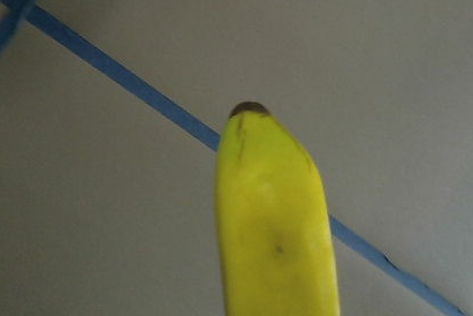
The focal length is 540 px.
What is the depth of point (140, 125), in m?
0.316
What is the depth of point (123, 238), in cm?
31.9
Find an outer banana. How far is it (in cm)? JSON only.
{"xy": [277, 265], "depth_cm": 14.6}
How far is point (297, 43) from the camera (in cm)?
34.6
